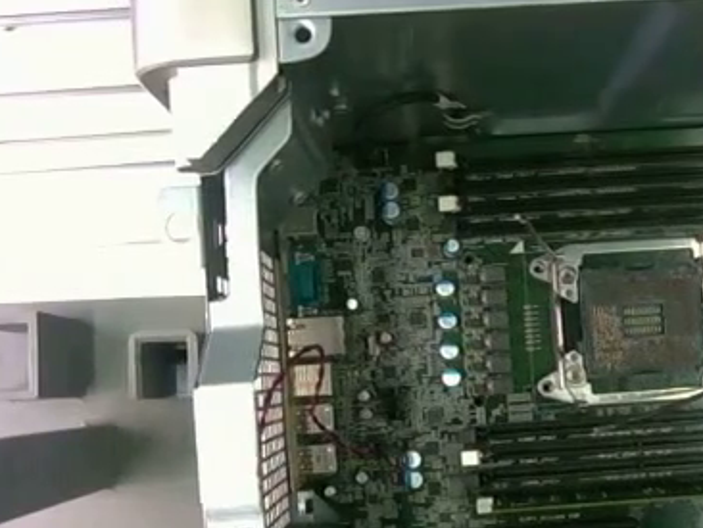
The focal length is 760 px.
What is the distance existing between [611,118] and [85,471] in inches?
11.28

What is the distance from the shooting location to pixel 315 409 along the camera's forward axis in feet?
1.113

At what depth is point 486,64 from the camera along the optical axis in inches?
10.72

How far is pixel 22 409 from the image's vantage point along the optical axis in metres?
0.382

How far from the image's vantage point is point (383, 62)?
269 mm

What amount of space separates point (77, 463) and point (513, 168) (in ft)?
0.773

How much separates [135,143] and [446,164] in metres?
0.160

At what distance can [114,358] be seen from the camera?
382mm

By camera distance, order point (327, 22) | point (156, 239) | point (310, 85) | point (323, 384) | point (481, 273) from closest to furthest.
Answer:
point (327, 22)
point (310, 85)
point (323, 384)
point (481, 273)
point (156, 239)

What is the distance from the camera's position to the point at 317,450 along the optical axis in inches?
13.23

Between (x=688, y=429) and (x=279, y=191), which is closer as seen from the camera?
(x=279, y=191)

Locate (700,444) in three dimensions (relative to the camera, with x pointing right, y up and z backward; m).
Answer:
(0.162, -0.083, -0.330)

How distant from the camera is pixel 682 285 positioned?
13.45 inches

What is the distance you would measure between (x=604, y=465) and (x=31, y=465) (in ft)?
0.790

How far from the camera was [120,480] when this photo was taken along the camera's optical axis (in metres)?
0.373

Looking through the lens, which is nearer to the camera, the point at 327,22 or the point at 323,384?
the point at 327,22

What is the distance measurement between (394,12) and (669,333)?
0.208 m

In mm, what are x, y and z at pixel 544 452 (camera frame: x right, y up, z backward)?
(89, -87, -337)

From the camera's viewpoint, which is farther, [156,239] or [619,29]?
[156,239]

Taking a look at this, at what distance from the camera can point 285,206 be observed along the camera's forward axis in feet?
0.979

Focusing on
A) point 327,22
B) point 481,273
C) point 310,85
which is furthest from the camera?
point 481,273

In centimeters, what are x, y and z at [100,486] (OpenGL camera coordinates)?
(-11.7, -10.5, -36.3)

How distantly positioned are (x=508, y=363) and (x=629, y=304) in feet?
0.211
